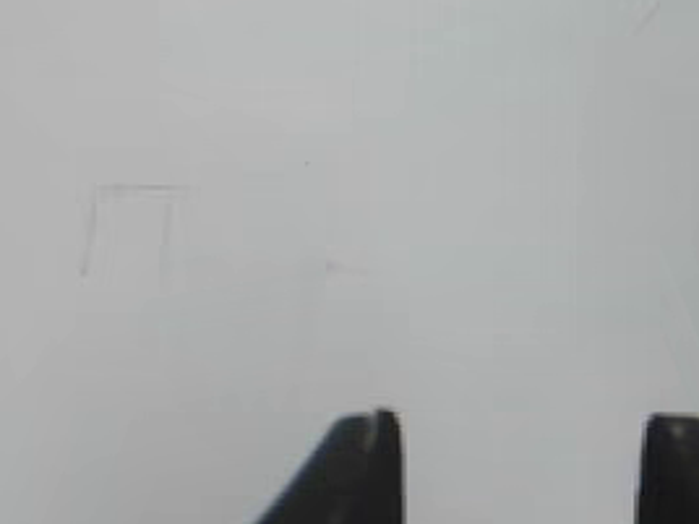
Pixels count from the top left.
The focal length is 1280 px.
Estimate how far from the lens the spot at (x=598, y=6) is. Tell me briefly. It's about 492 millimeters away.
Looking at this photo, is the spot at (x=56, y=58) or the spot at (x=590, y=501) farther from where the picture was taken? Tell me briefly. I think the spot at (x=56, y=58).
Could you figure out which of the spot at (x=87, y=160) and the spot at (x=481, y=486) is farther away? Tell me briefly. The spot at (x=87, y=160), by depth.
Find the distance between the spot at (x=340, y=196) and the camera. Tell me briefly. 432 millimeters, roughly.
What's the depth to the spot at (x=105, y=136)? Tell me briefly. It's 452 millimeters away.
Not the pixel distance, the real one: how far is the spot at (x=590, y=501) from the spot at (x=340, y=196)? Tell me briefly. Approximately 135 millimeters.
